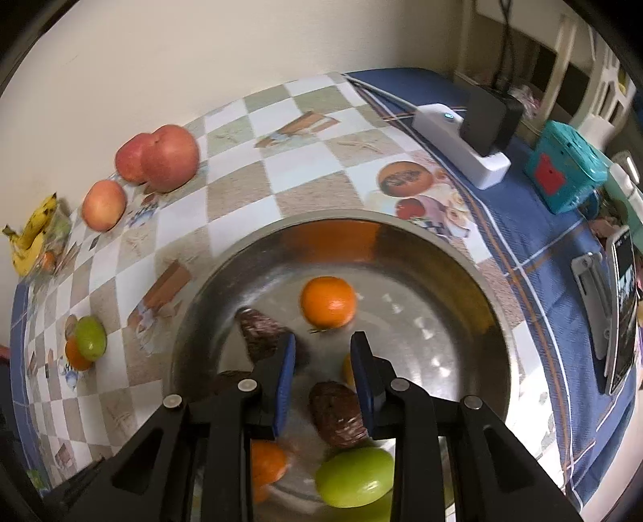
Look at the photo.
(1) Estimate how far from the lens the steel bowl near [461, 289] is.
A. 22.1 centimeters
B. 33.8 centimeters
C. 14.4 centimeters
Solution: C
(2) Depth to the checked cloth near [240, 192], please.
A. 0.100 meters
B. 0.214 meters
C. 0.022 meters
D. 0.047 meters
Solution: B
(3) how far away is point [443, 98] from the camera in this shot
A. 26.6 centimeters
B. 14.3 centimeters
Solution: A
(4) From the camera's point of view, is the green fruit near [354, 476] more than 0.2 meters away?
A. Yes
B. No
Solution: B
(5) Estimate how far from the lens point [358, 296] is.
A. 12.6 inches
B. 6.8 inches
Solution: B
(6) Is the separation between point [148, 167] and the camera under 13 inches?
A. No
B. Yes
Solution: B
